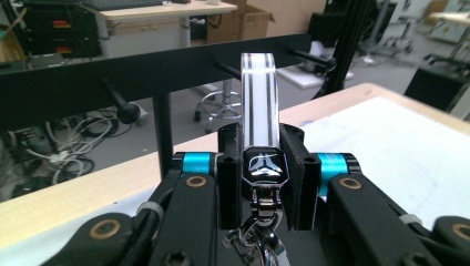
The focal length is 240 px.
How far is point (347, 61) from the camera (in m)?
1.315
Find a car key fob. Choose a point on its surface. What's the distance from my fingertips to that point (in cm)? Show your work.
Where the fingertips would meet: at (257, 146), depth ≈ 11.2 cm
Car key fob: at (257, 116), depth ≈ 10.1 cm
Ahead = object depth - fingertip depth = 10.1 - 11.2 = -1.1 cm
Right of the fingertips ≈ -0.1 cm
Down from the fingertips ≈ -1.3 cm
Total distance = √(ahead² + right² + down²) = √((-1.1)² + (-0.1)² + (-1.3)²) = 1.7 cm
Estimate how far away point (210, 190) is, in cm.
6.6
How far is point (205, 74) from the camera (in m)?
0.150
